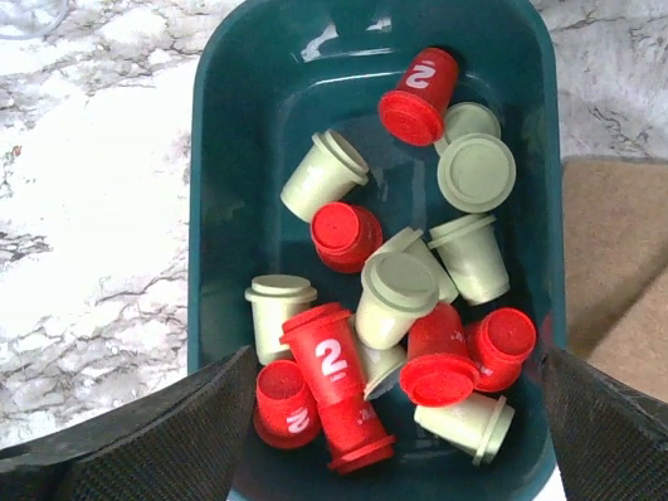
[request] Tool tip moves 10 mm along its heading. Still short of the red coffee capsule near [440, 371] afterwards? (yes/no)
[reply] Yes
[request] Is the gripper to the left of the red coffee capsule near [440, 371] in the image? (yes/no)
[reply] Yes
